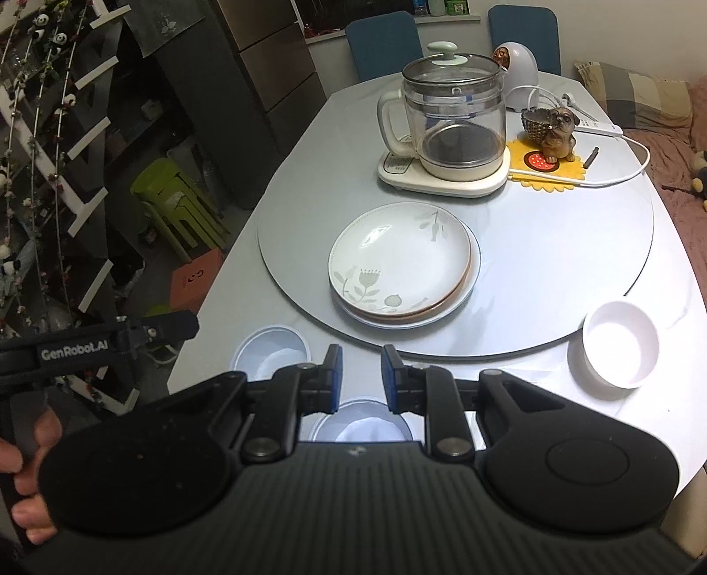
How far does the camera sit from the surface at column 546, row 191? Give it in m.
Approximately 0.483 meters.

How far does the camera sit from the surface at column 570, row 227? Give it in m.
Approximately 0.426 meters.

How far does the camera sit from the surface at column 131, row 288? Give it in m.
Approximately 1.830 meters.

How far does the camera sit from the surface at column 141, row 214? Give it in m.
Approximately 2.044 meters.

